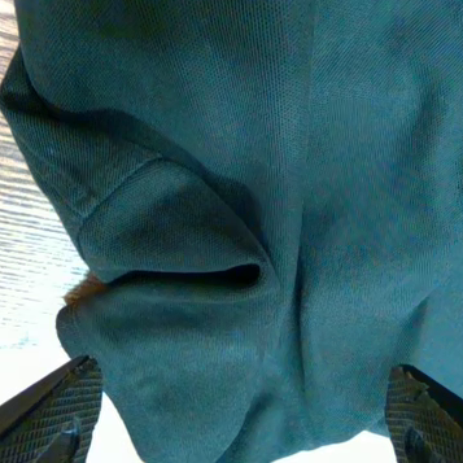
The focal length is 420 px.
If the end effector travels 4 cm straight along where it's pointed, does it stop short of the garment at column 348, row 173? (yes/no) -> yes
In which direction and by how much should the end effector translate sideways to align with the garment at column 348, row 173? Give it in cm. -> right 4.2 cm
